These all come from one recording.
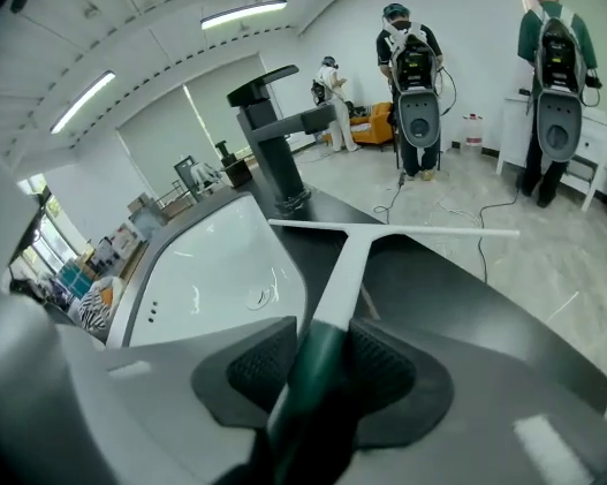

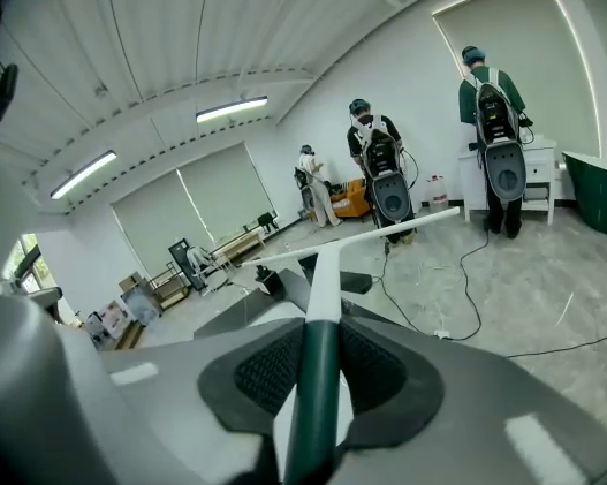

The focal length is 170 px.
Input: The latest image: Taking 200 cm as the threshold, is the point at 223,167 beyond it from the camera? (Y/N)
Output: Y
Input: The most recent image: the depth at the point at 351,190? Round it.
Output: 329 cm
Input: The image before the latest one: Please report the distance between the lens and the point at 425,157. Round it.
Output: 132 cm
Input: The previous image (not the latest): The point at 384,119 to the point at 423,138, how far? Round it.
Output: 143 cm
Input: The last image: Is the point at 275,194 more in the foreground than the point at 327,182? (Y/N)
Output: N
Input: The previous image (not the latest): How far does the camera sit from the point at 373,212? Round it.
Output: 140 cm
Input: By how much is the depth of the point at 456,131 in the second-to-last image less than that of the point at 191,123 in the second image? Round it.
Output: 116 cm
